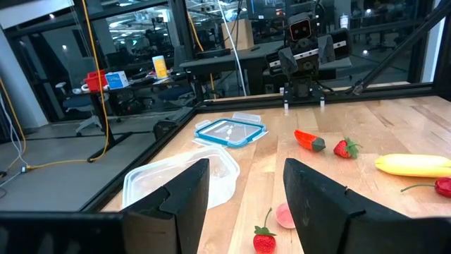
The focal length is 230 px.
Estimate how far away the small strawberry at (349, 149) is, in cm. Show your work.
Real size ~ 3.7 cm
Opposite edges: (338, 144), (357, 153)
Size in the image = sqrt((357 - 338)**2 + (153 - 144)**2) = 21 px
Depth = focal length * real size / size in the image = 230 * 3.7 / 21 = 40.5 cm
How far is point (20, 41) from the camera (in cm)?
377.9
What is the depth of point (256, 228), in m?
0.276
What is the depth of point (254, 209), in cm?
33.4
